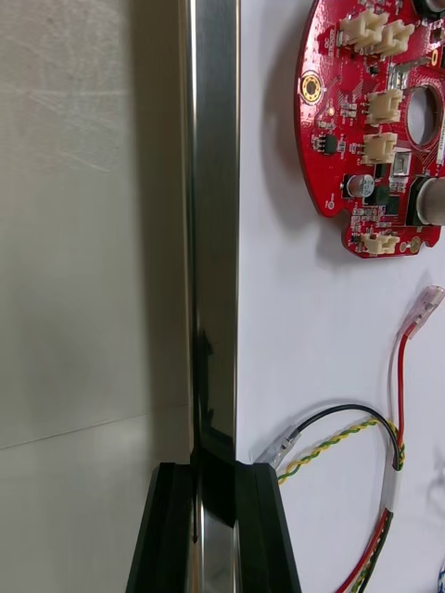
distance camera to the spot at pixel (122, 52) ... 0.09 m
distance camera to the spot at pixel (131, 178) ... 0.10 m
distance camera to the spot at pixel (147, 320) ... 0.11 m
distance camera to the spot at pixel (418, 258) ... 0.15 m
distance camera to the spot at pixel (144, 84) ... 0.10 m
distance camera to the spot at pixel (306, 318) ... 0.13 m
